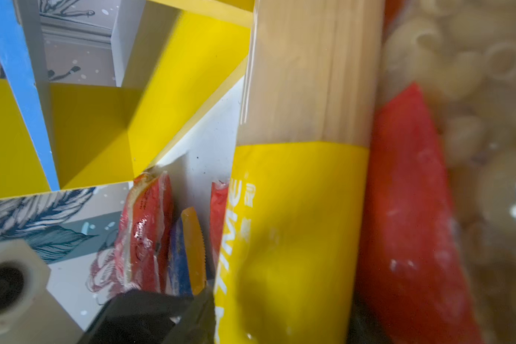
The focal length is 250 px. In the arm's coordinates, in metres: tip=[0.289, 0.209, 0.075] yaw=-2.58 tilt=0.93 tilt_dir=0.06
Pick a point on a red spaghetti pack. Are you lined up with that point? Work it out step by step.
Red spaghetti pack: pixel (147, 216)
Spot straight below the gripper: (279, 300)
Gap right in the picture ~ -0.268 m
Gap up in the picture ~ -0.035 m (measured in the arm's xy plane; from this camera angle, the point appears above the landing spot)
Picture right, in the arm's axes = (cos(yaw), sin(yaw)) = (cos(-2.58), sin(-2.58)) = (-0.846, -0.533)
Picture up, in the arm's axes = (-sin(yaw), cos(yaw)) = (0.533, -0.846)
Move = gap right * picture right + gap up * picture up = -0.268 * (-0.846, -0.533) + (-0.035) * (0.533, -0.846) = (0.208, 0.172) m
Goal = tip + move = (0.289, 0.209) + (0.208, 0.172) = (0.497, 0.381) m
Distance to move = sqrt(0.208**2 + 0.172**2) = 0.270 m
Lined up (within 0.02 m)? 0.270 >= 0.02, so no
